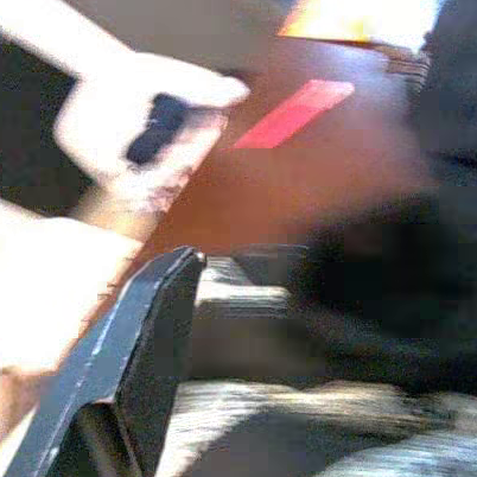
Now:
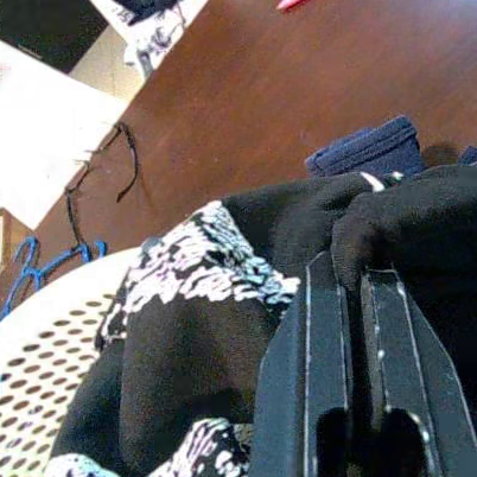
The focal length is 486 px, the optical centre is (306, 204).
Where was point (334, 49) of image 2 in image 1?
[311, 173]
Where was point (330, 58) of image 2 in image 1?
[309, 181]
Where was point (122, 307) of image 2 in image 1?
hidden
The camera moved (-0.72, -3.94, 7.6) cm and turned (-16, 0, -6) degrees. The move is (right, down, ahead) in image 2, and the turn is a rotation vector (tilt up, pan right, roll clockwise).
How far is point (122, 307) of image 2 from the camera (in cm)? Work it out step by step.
Same point in image 1: hidden, so can't triangulate
Depth by eye ≈ 13.0 cm
